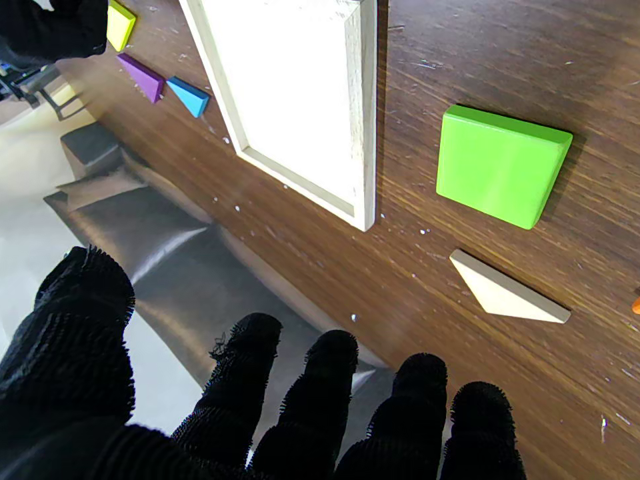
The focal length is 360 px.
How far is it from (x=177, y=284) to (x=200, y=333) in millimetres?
108

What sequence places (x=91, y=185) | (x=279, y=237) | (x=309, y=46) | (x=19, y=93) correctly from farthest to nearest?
(x=19, y=93) → (x=91, y=185) → (x=279, y=237) → (x=309, y=46)

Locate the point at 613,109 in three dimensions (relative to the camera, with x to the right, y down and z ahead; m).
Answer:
(0.097, -0.043, 0.135)

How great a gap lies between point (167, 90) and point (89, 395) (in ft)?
1.442

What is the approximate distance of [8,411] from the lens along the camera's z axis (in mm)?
50

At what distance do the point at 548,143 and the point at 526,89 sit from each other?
0.022m

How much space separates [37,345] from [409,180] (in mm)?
207

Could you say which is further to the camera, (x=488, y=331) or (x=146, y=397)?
(x=146, y=397)

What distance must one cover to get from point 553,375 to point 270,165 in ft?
0.878

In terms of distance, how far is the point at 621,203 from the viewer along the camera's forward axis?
0.506ft

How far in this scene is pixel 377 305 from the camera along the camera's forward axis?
397 mm

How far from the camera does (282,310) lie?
0.586 m

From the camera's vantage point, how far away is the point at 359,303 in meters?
0.432

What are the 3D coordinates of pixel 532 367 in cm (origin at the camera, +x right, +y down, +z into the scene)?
(14.7, 9.0, 26.9)

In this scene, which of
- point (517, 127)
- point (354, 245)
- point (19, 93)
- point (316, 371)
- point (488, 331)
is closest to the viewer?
point (316, 371)

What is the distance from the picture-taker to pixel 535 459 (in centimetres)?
36.9

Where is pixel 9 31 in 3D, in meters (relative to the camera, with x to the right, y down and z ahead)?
(-0.209, -0.141, 0.225)

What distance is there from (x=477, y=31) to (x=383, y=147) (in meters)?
0.084

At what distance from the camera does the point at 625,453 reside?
0.850ft

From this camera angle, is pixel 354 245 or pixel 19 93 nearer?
pixel 354 245

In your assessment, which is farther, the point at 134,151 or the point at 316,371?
the point at 134,151

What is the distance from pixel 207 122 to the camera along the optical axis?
1.308 feet

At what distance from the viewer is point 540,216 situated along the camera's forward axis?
183mm
